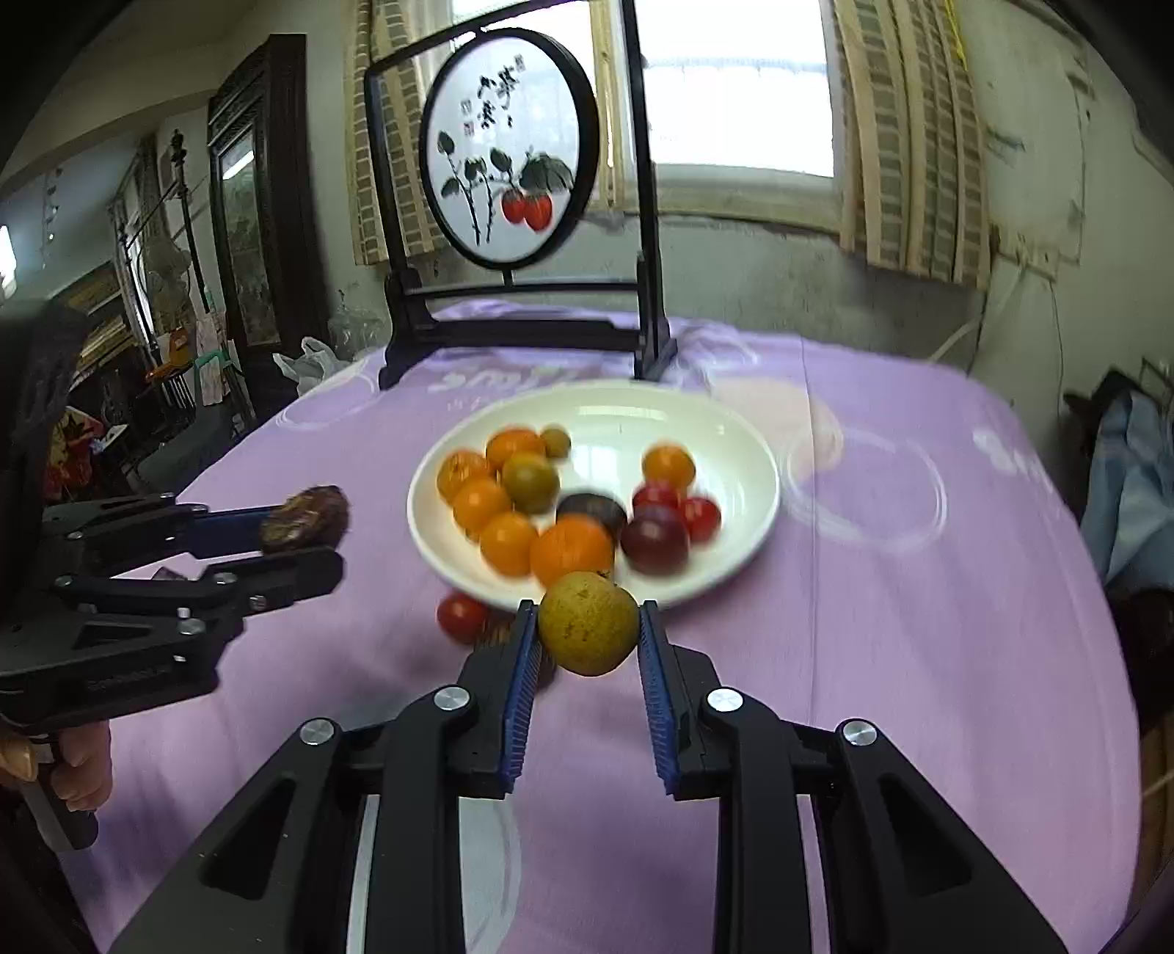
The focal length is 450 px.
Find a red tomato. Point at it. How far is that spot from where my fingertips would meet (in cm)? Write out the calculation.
Where the fingertips would meet: pixel (592, 624), depth: about 12.9 cm
Red tomato: pixel (703, 518), depth: about 26.1 cm
Ahead = object depth - fingertip depth = 26.1 - 12.9 = 13.2 cm
Right of the fingertips: about 6.6 cm
Down from the fingertips: about -2.6 cm
Total distance = sqrt(ahead^2 + right^2 + down^2) = sqrt(13.2^2 + 6.6^2 + (-2.6)^2) = 15.0 cm
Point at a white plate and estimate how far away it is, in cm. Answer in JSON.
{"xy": [613, 422], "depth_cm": 39.4}
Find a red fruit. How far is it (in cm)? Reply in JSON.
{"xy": [540, 207], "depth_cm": 37.9}
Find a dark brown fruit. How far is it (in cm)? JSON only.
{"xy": [315, 518], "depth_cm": 14.1}
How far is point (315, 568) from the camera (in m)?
0.14
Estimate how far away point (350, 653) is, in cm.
23.6
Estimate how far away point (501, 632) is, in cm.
22.4
